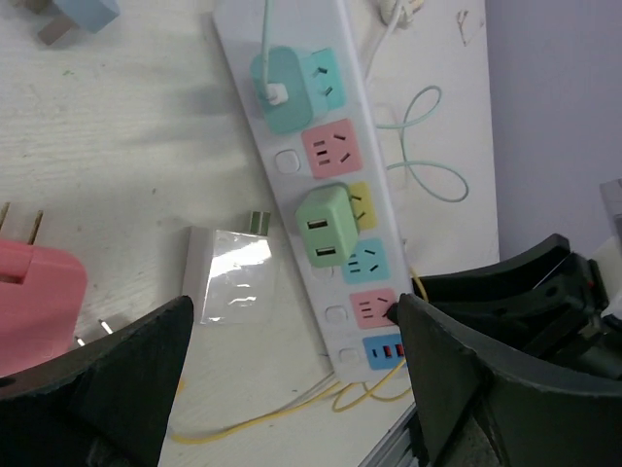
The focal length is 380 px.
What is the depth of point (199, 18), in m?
0.235
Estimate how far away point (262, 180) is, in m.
0.276
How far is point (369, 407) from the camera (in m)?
0.391
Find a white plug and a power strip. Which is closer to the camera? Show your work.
White plug: at (409, 17), depth ≈ 38.9 cm
Power strip: at (335, 150), depth ≈ 24.3 cm
Compare the depths: 24.3 < 38.9
Closer: power strip
